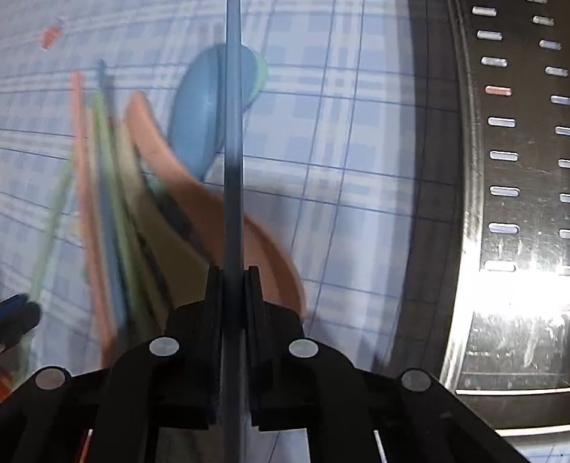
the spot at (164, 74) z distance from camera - 19.2 cm
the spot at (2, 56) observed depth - 25.1 cm
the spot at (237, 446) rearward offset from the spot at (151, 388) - 4.1 cm
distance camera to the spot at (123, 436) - 5.4 cm
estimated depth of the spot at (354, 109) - 16.3 cm
